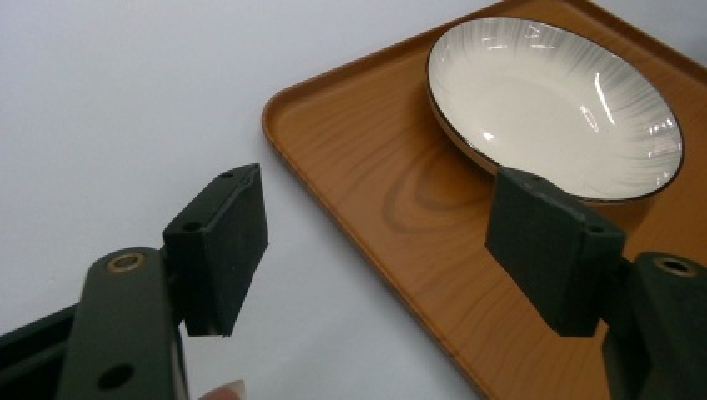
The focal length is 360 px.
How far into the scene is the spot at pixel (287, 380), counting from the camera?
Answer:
16.5 centimetres.
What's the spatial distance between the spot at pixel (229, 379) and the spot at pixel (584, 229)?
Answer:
15.4 centimetres.
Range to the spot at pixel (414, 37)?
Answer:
30.2 centimetres.
